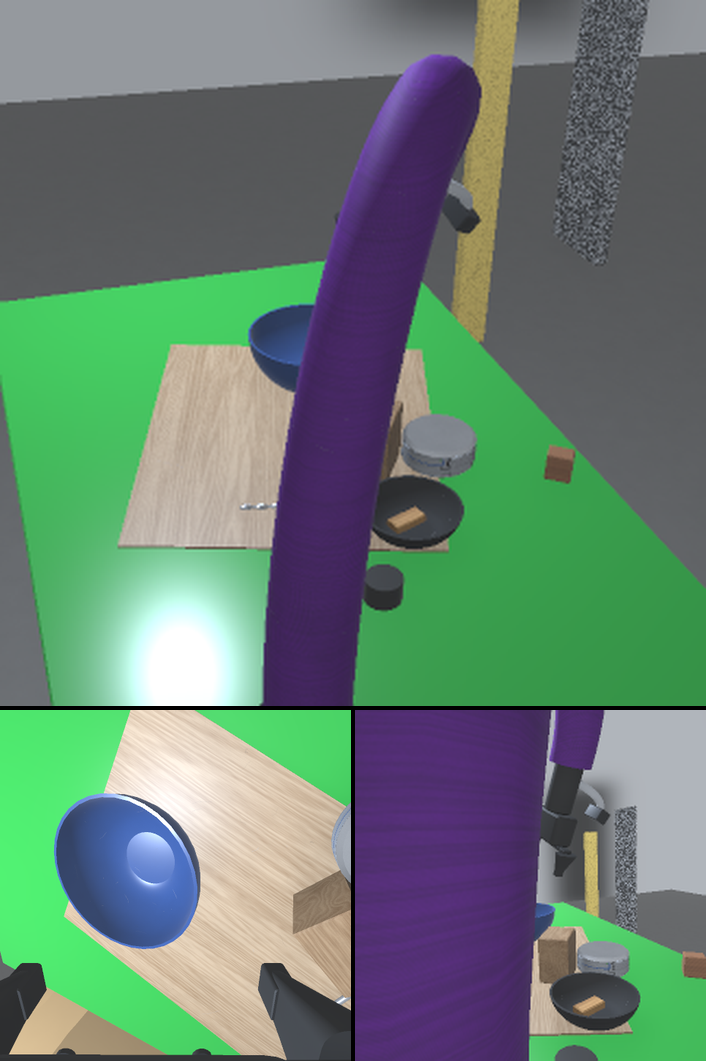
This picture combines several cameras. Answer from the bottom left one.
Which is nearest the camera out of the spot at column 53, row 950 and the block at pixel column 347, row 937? block at pixel column 347, row 937
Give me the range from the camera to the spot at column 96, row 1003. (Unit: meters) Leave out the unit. 0.490
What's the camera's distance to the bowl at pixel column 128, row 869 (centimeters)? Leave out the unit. 31.6
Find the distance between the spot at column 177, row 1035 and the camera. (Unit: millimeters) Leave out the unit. 431
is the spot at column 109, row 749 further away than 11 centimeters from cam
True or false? True
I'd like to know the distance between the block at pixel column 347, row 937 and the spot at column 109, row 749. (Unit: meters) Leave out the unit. 0.278
